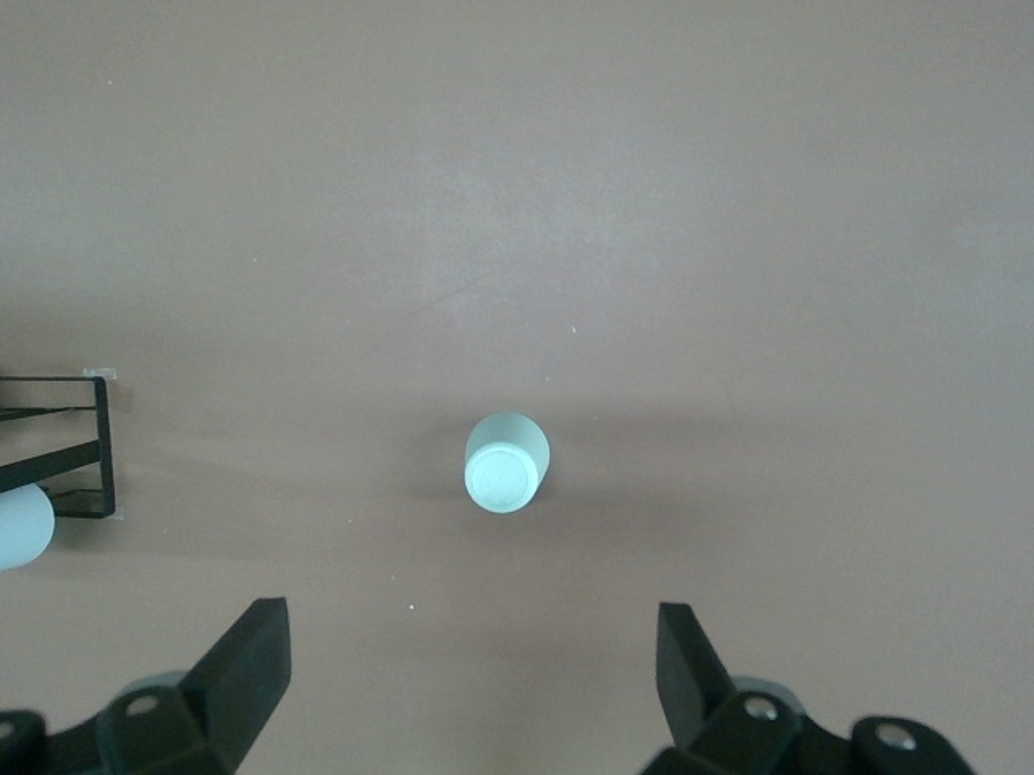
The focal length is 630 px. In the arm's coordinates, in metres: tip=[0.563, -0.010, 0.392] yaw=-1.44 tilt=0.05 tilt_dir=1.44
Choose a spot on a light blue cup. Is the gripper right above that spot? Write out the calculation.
Light blue cup: pixel (508, 448)
Spot straight below the gripper: (526, 411)
Offset right in the image ~ -0.011 m
Offset up in the image ~ -0.017 m
Image right, in the arm's axes = (cos(yaw), sin(yaw)) = (cos(-1.44), sin(-1.44)) = (0.130, -0.991)
Image up, in the arm's axes = (-sin(yaw), cos(yaw)) = (0.991, 0.130)
Move = offset right * image right + offset up * image up = -0.011 * (0.130, -0.991) + (-0.017) * (0.991, 0.130) = (-0.018, 0.009) m
New position = tip + move = (0.563, -0.010) + (-0.018, 0.009) = (0.545, -0.001) m
Length of the move = sqrt((-0.018)**2 + 0.009**2) = 0.02012 m
Lined up (within 0.02 m)? 0.02012 >= 0.02, so no
